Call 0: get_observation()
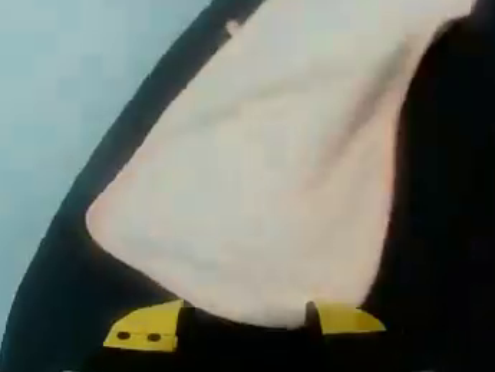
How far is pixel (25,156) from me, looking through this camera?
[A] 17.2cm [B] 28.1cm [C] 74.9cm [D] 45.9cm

[D]

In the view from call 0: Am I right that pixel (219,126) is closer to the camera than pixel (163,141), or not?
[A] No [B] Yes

[B]

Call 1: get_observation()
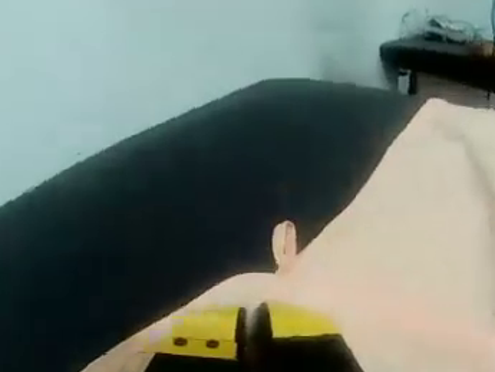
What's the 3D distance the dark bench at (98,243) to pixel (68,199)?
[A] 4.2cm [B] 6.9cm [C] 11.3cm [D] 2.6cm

[C]

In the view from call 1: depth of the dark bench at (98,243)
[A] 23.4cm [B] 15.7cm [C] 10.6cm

[A]

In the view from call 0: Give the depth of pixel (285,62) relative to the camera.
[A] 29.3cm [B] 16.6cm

[A]

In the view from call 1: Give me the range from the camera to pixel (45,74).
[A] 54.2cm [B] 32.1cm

[B]

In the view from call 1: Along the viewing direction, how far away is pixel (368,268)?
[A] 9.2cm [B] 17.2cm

[B]

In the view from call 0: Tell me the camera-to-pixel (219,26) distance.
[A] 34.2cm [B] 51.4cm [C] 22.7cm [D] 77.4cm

[B]

